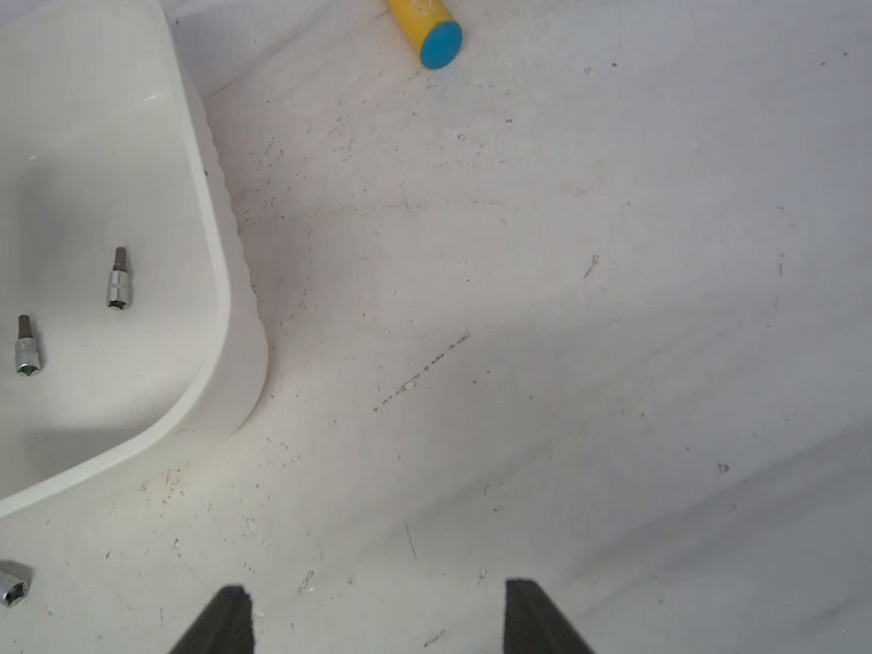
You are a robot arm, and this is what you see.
- Do I correct left or right to get aligned with the yellow handle located at <421, 13>?
- right
- In the wrist camera image, what side-to-side and up-down translation aligns the tool tip with the plain white plastic storage box located at <49, 160>, in metres?
- 0.212 meters to the left, 0.042 meters up
- What is the remaining forward travel for the fingers to reach the yellow handle located at <421, 13>, in metres?
- ~0.241 meters
- How far from the camera would you say the plain white plastic storage box located at <49, 160> is, in metres?
- ~0.310 meters
